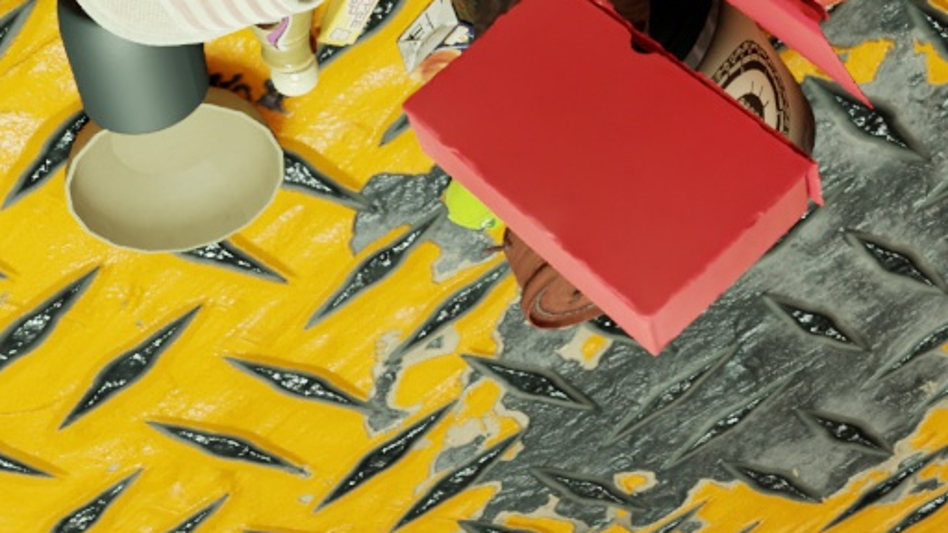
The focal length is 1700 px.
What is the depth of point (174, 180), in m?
1.178
